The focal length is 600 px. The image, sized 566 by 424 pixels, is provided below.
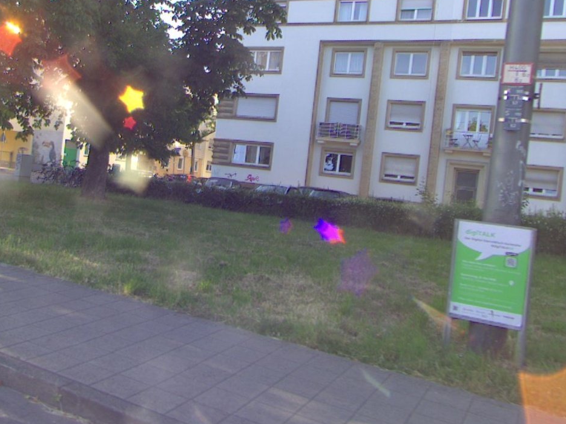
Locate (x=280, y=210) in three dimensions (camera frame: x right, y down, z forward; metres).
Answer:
(-0.15, -0.07, 22.69)

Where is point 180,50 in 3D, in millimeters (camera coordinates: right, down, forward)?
(-2999, -4504, 16878)

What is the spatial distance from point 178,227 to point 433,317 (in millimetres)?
8726

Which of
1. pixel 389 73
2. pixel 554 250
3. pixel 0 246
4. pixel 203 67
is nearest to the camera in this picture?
pixel 0 246

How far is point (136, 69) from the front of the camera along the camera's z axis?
56.6ft

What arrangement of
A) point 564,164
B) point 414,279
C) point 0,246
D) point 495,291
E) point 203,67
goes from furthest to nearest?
1. point 564,164
2. point 203,67
3. point 414,279
4. point 0,246
5. point 495,291

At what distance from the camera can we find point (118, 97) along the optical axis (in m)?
18.0

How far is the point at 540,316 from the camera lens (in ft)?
27.5

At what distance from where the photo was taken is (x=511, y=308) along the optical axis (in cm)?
577

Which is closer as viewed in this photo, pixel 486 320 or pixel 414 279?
pixel 486 320

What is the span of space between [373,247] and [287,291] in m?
7.37

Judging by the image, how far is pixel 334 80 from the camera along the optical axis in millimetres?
38875

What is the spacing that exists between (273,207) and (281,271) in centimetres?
1384

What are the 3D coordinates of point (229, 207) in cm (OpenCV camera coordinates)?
(-216, -20, 2340)

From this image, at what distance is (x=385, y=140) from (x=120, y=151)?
68.3ft

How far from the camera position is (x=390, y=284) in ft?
30.0

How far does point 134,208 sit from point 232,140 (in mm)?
24124

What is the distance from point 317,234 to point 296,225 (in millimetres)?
2020

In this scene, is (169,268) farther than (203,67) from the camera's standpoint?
No

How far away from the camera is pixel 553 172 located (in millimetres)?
34729

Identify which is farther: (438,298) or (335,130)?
(335,130)

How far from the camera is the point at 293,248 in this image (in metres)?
12.6

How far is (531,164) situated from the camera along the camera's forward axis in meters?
5.85
